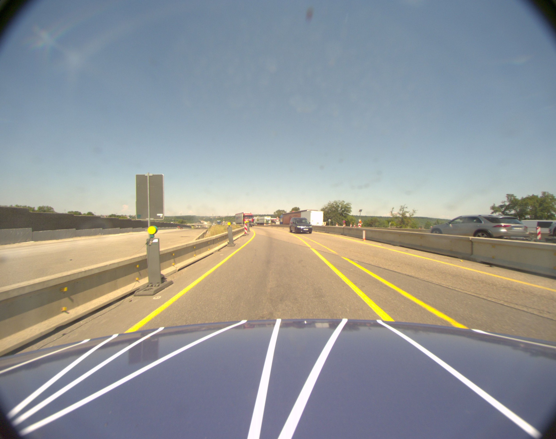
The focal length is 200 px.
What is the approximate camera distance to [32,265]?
1122cm

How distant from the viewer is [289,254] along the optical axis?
360 inches

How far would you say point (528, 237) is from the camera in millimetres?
9833

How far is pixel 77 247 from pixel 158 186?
1940cm

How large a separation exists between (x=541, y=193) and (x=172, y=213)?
72.6 m

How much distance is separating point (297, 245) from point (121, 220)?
223 feet

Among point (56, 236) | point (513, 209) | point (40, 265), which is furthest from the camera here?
point (513, 209)

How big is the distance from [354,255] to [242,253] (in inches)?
207

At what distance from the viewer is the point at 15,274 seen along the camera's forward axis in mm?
9120

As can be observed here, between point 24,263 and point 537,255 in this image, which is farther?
point 24,263

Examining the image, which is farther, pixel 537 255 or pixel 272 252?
pixel 272 252

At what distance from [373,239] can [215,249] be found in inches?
394

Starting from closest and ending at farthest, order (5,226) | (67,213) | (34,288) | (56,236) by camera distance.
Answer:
(34,288) → (5,226) → (56,236) → (67,213)

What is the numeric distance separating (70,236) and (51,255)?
105 feet

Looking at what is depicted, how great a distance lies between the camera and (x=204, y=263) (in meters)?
7.76

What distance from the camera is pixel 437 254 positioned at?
7.84 meters

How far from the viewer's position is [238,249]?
11410mm

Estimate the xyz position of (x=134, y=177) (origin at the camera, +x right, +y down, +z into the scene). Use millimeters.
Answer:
(-6287, -1933, 8471)

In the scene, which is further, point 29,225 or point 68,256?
point 29,225

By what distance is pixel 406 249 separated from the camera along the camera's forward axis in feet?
32.4

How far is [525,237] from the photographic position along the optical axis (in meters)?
9.90

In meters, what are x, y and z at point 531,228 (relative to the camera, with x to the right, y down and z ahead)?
(12.88, 0.36, 9.96)

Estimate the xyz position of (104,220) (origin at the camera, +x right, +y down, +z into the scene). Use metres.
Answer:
(-44.56, -0.24, 49.70)
